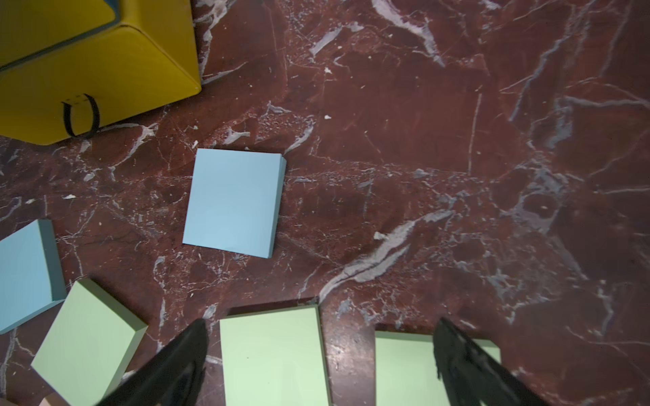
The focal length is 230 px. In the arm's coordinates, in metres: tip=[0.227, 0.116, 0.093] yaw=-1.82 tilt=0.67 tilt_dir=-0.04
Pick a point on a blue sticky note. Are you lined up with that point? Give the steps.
Blue sticky note: pixel (231, 220)
Going straight down, the gripper lands at: (338, 291)
Gap right in the image ≈ -0.086 m
Gap up in the image ≈ 0.050 m
Image right, in the arm's axes = (cos(yaw), sin(yaw)) = (cos(-1.82), sin(-1.82)) = (-0.247, -0.969)
Image up, in the arm's axes = (-sin(yaw), cos(yaw)) = (0.969, -0.247)
Move = gap right × image right + gap up × image up = -0.086 × (-0.247, -0.969) + 0.050 × (0.969, -0.247) = (0.070, 0.071) m
Goal = tip + move = (0.227, 0.116) + (0.070, 0.071) = (0.297, 0.187) m
Distance to move = √(0.070² + 0.071²) = 0.100 m
Lined up (within 0.02 m)? 0.100 ≥ 0.02, so no
